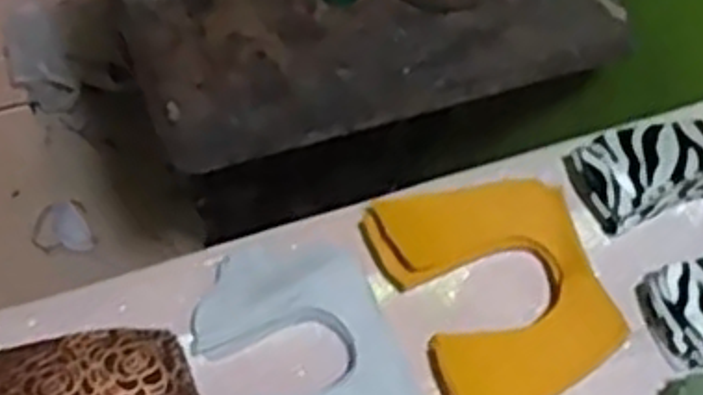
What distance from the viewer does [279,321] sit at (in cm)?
66.8

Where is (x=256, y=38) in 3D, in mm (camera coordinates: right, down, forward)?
(-74, -125, 829)

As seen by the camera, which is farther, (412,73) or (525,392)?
(412,73)

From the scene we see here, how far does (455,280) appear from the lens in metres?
0.694

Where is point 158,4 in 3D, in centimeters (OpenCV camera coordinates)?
(-15.4, -15.4, 84.4)

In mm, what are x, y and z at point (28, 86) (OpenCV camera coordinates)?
(-523, -180, 1707)

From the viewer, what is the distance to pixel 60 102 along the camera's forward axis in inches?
66.98

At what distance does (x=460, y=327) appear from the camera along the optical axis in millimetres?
684

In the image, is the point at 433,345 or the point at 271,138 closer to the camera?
the point at 433,345

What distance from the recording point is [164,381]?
64.0 centimetres

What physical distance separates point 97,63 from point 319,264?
1.051 m

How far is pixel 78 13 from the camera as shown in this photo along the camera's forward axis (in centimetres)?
162.3

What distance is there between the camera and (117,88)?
1638 millimetres

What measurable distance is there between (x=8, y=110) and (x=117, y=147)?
0.603 ft

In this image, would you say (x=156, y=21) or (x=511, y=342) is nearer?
(x=511, y=342)

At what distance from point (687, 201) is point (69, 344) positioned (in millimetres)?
430

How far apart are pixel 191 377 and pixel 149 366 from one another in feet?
0.091

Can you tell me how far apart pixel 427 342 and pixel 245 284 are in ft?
0.403

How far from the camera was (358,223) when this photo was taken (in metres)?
0.724

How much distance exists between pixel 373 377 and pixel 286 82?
26.5 cm

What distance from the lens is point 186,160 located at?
0.767 metres
